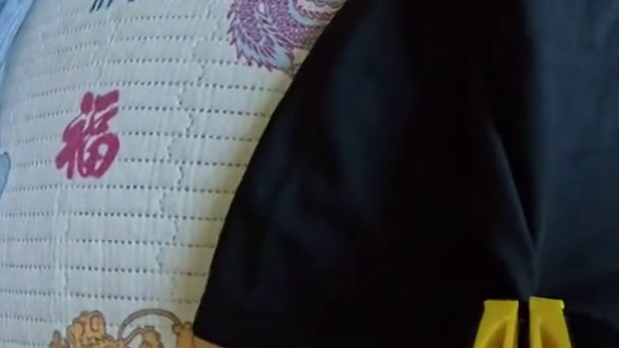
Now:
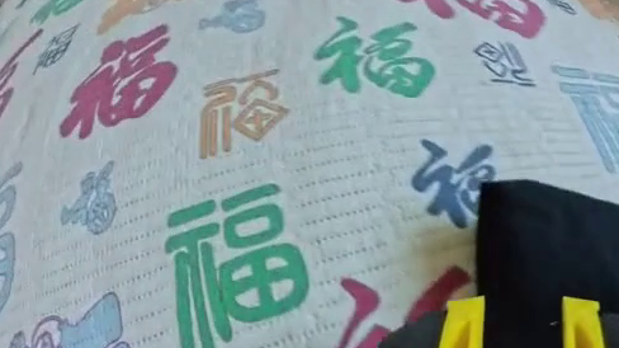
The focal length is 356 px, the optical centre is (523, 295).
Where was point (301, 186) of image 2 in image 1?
out of view
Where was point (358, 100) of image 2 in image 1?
out of view
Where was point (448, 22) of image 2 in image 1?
out of view
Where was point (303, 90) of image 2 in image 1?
out of view
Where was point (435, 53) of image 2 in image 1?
out of view
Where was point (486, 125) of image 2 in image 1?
out of view
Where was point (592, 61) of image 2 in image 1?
out of view
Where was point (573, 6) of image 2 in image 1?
out of view
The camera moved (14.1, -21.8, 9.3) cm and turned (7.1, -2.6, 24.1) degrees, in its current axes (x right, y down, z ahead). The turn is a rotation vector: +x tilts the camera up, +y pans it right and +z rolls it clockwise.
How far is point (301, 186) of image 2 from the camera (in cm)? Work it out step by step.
Match in image 1: out of view, so can't triangulate
Depth: about 20.5 cm
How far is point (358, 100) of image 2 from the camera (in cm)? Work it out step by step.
Match in image 1: out of view, so can't triangulate
Depth: about 23.9 cm
